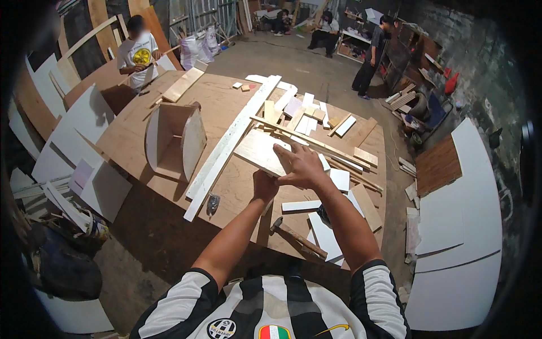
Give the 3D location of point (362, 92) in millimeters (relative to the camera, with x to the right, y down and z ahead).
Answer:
(1766, -1342, 2741)

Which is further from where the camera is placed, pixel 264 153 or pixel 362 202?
pixel 362 202

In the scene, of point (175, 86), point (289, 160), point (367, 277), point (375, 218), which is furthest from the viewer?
point (175, 86)

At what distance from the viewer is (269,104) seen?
1207mm

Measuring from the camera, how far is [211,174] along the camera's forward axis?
0.940 m

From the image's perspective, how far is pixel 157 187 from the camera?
2.905ft

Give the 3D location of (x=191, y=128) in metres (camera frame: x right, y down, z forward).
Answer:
(-0.398, -0.175, 0.812)

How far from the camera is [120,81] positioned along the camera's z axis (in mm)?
1207

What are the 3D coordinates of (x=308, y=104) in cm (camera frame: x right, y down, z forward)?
(31.4, -46.6, 130.8)

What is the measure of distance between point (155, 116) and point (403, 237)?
8.467 ft

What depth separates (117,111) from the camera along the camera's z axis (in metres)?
1.405

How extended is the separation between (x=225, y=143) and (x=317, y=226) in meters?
0.719

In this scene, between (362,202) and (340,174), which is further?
(340,174)

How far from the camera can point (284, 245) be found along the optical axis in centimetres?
78.5

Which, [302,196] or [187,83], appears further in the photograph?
[187,83]

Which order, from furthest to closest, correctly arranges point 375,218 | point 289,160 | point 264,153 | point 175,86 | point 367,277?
1. point 175,86
2. point 375,218
3. point 264,153
4. point 289,160
5. point 367,277

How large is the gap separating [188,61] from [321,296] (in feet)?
10.944

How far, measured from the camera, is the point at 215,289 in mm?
298

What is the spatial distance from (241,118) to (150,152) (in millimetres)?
654

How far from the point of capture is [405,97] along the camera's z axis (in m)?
2.476

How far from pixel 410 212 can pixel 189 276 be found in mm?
2451

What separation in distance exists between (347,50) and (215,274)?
499.7cm

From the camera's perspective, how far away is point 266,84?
141.4cm
